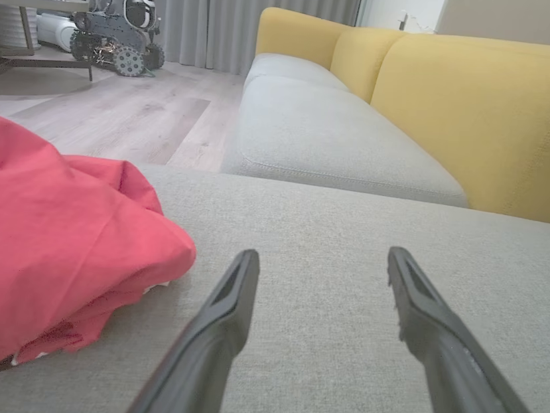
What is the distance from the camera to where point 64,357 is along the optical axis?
0.206 meters

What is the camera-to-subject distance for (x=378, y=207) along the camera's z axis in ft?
1.477

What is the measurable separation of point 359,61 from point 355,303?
74.14 inches

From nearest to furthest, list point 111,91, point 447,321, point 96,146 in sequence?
point 447,321
point 96,146
point 111,91

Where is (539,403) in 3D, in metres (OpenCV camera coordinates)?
(0.197, 0.147, 0.202)

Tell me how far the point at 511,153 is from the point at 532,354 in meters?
0.570

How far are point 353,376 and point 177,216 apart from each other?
0.237m

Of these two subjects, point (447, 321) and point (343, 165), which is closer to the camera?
point (447, 321)

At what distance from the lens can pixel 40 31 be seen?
2.904 m

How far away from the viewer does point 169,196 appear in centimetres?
39.7

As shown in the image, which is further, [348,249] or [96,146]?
[96,146]

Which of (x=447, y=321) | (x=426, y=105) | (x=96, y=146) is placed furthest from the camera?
(x=96, y=146)

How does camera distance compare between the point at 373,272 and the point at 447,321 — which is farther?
the point at 373,272

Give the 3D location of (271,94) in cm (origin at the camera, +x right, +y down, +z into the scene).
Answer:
(-0.9, -36.9, 111.3)

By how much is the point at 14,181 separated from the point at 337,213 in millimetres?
312

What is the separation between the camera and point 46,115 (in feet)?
5.278

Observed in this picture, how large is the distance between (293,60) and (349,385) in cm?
247.9

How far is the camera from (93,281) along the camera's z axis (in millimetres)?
173

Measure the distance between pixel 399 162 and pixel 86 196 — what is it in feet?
2.188

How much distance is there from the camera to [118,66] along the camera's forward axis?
2538 millimetres

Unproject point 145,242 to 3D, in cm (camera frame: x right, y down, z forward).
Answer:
(-7.3, 2.1, 19.6)

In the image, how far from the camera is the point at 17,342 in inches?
6.36

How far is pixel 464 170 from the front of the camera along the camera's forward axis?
79.3cm
